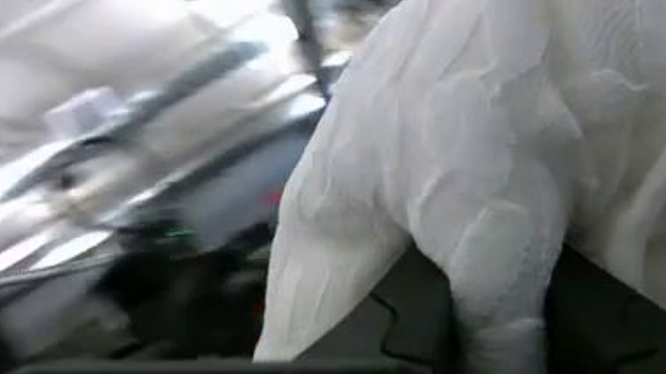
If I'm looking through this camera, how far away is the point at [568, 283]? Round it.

around 7 cm

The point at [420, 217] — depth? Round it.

around 8 cm

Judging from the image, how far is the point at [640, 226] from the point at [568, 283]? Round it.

around 2 cm

